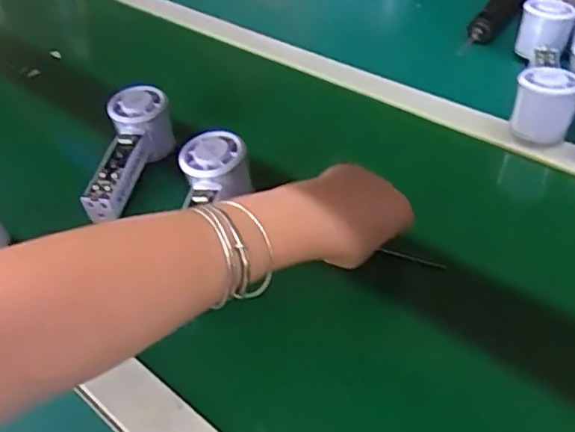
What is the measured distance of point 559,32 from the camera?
2.334ft

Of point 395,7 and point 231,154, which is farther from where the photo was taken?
point 395,7

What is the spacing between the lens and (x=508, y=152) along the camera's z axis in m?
0.635

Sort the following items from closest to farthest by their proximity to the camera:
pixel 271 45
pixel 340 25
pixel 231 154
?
pixel 231 154 < pixel 271 45 < pixel 340 25

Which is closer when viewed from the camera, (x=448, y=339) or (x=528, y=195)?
(x=448, y=339)

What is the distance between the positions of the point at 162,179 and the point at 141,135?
5.2 centimetres

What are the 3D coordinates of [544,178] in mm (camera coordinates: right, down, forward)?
(267, -39, 621)

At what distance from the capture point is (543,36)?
72.1cm

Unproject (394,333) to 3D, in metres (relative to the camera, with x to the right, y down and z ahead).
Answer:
(0.094, 0.104, 0.527)

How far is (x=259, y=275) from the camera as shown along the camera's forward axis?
38.5 cm

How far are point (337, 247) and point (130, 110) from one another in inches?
11.59

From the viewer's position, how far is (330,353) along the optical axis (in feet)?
1.762

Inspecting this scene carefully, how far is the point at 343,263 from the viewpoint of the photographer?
43.3 cm

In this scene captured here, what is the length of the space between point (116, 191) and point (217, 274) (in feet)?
0.747

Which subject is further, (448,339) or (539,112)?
(539,112)

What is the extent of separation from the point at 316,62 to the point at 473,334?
0.414 meters

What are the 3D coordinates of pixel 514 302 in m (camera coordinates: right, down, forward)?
(0.187, 0.071, 0.494)

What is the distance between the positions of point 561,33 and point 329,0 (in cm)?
43.6

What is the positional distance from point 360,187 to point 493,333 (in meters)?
0.181

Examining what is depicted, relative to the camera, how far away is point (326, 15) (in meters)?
1.113

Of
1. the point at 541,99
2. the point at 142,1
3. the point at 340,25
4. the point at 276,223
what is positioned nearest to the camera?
the point at 276,223

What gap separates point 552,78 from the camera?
1.924 ft

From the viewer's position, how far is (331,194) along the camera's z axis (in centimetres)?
43.1
